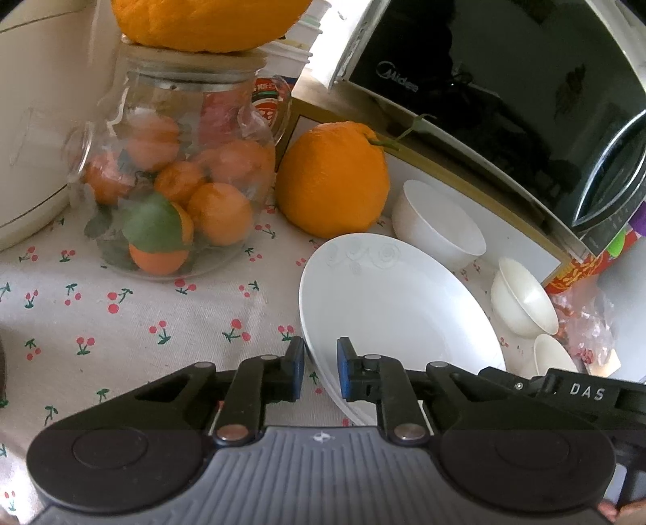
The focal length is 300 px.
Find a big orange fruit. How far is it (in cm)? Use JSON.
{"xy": [333, 183], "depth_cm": 20.8}
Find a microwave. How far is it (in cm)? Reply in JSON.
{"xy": [532, 90], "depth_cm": 19.7}
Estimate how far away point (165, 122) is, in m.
0.118
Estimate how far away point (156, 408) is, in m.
0.063
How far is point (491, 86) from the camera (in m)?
0.203
